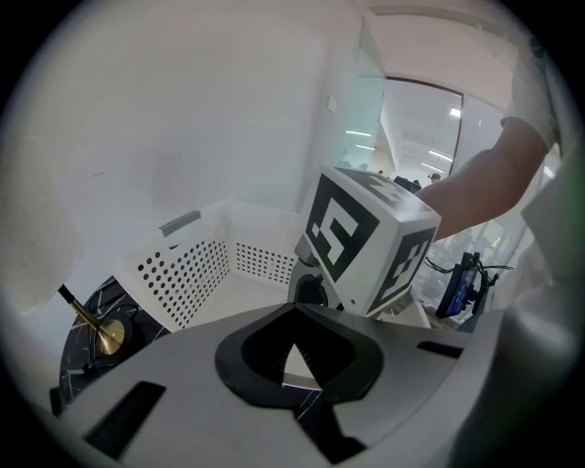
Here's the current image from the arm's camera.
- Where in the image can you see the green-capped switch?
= not in this picture
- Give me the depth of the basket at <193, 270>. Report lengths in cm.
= 22.3
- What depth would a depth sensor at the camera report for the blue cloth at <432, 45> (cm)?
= not in view
